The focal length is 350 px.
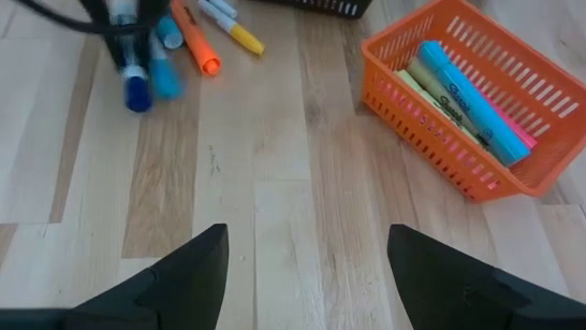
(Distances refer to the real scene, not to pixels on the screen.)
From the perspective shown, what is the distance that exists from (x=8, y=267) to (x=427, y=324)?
0.826 feet

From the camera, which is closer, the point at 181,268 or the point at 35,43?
the point at 181,268

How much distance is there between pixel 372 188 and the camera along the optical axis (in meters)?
0.27

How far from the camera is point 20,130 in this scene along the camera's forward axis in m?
0.26

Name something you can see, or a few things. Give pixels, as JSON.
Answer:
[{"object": "orange bin", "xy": [489, 94]}]

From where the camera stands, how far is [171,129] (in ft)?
0.89

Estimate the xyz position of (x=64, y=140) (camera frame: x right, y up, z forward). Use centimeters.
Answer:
(-17.4, 1.9, 25.7)

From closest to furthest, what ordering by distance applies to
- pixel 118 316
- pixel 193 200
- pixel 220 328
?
1. pixel 118 316
2. pixel 220 328
3. pixel 193 200

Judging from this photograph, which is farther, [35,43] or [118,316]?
[35,43]

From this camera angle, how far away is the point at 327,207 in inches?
10.11

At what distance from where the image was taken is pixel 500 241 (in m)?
0.26

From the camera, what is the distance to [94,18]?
0.25m

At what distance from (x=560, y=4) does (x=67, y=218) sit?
1.727 feet

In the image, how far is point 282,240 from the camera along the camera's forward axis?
24.2 centimetres

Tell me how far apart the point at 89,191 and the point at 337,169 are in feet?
0.60

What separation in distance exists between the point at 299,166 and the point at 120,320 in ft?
0.74

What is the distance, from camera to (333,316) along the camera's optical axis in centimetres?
22.2

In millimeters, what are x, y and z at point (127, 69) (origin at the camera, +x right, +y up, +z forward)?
(-128, 74, 265)
